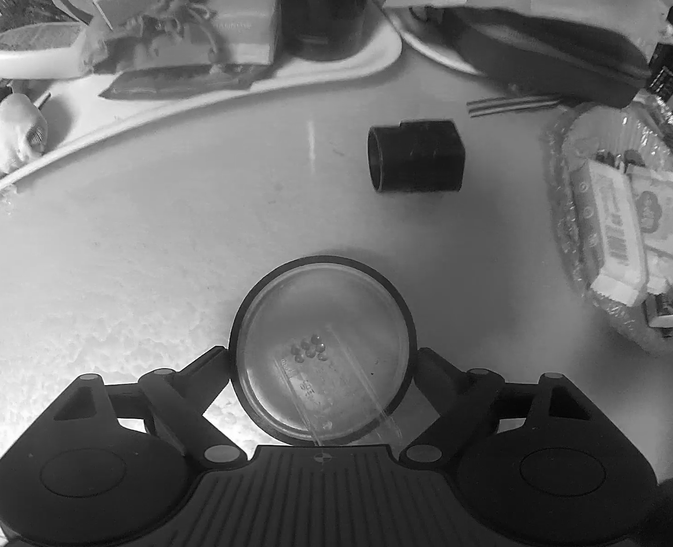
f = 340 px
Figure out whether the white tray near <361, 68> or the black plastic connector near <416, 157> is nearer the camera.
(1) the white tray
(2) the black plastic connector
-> (2)
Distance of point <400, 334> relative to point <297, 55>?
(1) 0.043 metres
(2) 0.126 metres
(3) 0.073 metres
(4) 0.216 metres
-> (4)
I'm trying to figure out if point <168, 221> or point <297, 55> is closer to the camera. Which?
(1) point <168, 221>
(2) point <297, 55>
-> (1)
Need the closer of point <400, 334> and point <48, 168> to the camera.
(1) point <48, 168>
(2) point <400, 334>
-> (2)
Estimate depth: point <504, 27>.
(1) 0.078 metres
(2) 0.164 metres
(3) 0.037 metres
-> (2)
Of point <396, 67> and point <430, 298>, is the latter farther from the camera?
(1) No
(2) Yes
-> (1)
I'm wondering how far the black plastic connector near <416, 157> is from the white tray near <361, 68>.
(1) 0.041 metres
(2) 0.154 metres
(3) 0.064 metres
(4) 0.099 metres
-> (4)
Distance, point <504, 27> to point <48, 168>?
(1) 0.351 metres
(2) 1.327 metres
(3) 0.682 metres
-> (1)
